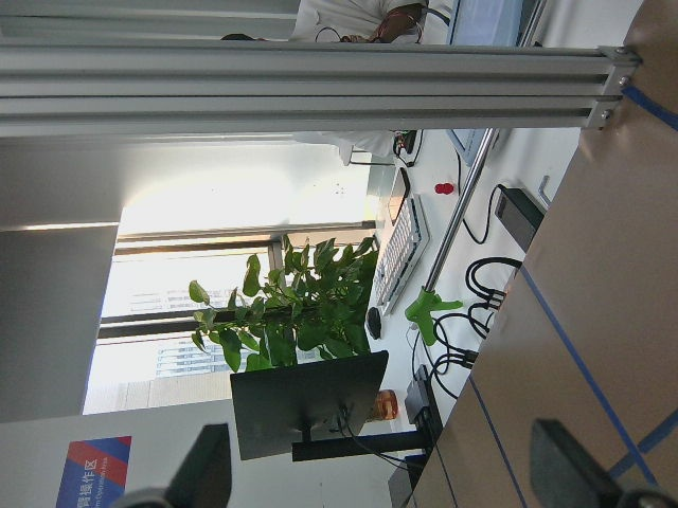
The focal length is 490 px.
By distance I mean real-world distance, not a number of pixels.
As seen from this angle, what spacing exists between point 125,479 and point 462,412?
2.128 m

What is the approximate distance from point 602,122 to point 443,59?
0.171 meters

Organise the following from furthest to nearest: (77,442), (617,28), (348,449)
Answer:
(77,442)
(348,449)
(617,28)

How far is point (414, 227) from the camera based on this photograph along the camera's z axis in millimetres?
1110

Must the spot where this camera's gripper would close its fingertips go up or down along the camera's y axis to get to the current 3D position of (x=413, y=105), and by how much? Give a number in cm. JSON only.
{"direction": "up", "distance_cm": 17.5}

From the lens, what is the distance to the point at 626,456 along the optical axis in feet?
1.476

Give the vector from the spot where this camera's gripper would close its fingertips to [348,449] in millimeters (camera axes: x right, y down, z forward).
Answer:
(4, 383, 952)

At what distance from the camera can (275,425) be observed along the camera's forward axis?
1108 millimetres

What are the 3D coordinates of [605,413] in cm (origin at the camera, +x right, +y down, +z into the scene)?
(25.5, 15.4, 47.4)

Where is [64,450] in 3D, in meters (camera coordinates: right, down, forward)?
(-1.362, 0.966, 2.410)

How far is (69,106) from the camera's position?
1.121ft

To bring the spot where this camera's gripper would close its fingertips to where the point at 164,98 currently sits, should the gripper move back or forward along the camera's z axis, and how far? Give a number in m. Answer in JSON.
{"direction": "forward", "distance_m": 0.191}

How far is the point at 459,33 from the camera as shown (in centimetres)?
82.9

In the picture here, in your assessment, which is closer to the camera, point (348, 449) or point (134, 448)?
point (348, 449)

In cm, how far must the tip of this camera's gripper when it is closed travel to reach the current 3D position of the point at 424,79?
29.4

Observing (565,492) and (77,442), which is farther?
(77,442)

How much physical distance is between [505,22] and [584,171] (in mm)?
313

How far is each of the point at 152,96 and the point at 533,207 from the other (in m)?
0.523

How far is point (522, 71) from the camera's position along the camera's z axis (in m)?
0.387

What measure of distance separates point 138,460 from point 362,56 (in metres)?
2.567

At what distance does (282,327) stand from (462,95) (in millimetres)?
2791

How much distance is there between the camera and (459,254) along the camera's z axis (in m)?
0.944

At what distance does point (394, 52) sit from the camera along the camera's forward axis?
1.213ft

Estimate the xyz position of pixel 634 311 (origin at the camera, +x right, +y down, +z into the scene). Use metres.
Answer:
(0.256, 0.050, 0.430)

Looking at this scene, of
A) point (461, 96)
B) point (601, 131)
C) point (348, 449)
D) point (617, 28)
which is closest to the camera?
point (461, 96)

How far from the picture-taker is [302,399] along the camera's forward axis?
1.041 metres

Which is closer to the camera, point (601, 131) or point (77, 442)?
point (601, 131)
